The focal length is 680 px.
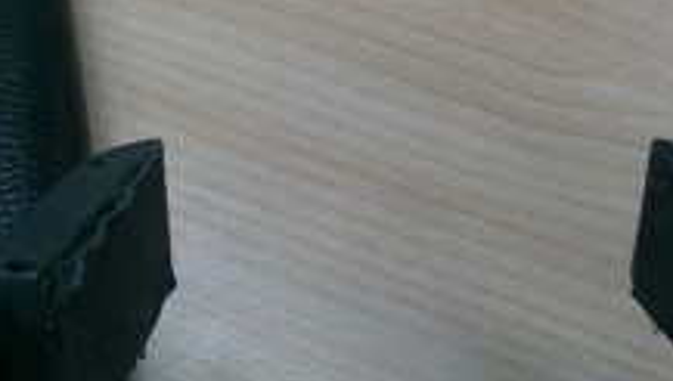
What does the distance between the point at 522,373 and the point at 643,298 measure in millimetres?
40

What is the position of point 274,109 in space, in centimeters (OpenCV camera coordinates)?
(-1.5, -1.9, 16.1)

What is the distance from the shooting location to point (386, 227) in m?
0.145

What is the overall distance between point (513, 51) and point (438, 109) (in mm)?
29

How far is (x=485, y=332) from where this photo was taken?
0.134m

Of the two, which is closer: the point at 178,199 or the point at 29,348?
the point at 29,348

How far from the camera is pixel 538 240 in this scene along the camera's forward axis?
14.5 centimetres

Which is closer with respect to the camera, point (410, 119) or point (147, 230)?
point (147, 230)

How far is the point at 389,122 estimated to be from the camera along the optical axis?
0.160 m

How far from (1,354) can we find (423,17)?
14.0cm

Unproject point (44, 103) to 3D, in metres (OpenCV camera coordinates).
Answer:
(-0.062, -0.019, 0.142)

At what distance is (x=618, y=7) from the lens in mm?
181

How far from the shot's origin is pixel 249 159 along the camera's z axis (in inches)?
6.04

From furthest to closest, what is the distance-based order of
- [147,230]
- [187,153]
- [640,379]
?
[187,153], [640,379], [147,230]

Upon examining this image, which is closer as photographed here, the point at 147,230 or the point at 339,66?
the point at 147,230

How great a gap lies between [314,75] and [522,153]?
0.176 ft

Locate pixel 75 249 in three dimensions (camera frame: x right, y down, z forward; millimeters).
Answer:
(-27, 6, 71)

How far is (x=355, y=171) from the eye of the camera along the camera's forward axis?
0.152 metres

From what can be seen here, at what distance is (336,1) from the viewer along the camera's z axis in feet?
0.590

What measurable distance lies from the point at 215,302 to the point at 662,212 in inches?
3.32

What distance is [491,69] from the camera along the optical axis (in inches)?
6.64

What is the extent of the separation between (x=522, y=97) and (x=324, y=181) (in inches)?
2.15

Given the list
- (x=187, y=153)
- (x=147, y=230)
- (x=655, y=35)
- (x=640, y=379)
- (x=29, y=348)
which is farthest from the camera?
(x=655, y=35)
